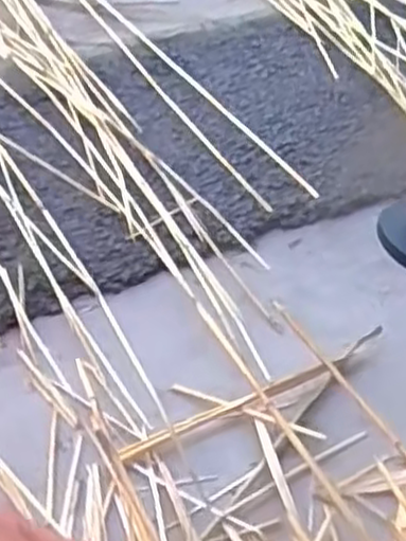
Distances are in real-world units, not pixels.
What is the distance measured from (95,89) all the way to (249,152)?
233 millimetres

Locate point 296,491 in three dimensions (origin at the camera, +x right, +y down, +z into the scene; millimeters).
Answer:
(82, 194, 692)

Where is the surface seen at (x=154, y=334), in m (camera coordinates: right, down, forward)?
(-0.052, 0.067, 0.841)

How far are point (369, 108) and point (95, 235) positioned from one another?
461mm

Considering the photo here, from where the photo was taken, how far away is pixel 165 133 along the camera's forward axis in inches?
41.15

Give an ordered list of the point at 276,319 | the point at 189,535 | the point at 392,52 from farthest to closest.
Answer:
the point at 392,52
the point at 276,319
the point at 189,535

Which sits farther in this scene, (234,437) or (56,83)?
(56,83)

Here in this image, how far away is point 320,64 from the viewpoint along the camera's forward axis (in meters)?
1.188

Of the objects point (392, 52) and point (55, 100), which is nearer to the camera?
point (55, 100)

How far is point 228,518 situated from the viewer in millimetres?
662

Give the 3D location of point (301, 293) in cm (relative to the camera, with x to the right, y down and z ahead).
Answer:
(11.2, 2.6, 89.7)

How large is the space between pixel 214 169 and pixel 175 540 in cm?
49.2

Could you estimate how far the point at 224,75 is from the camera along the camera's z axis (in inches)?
45.14

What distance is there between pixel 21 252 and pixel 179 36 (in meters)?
0.493

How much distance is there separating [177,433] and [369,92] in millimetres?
642

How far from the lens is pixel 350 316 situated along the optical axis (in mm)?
868

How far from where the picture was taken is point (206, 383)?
2.634 ft

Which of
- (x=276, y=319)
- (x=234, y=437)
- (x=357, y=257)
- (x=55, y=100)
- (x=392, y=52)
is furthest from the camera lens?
(x=392, y=52)

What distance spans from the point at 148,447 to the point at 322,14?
822 mm

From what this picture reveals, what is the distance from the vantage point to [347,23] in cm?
123.2

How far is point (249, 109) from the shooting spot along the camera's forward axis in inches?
43.28

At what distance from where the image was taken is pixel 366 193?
1.015 metres
